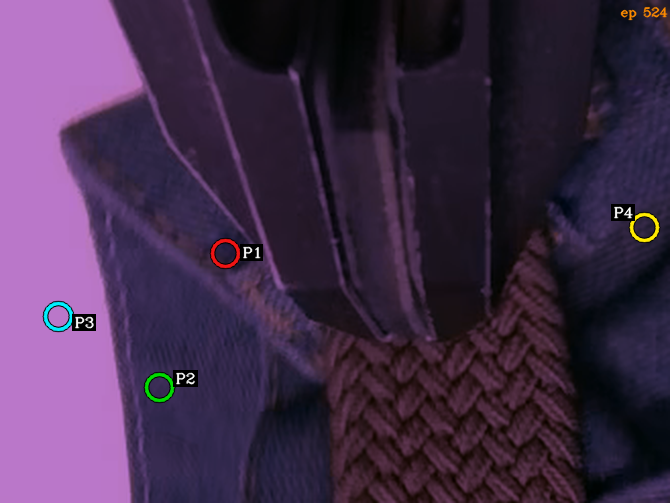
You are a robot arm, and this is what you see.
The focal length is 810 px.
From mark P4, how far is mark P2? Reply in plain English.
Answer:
The distance of mark P4 from mark P2 is about 7.7 cm.
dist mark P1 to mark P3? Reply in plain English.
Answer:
Straight-line distance, mark P1 to mark P3: 5.8 cm.
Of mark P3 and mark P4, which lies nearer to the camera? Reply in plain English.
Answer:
Of mark P3 and mark P4, the camera is closer to mark P4.
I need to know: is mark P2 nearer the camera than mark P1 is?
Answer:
nope
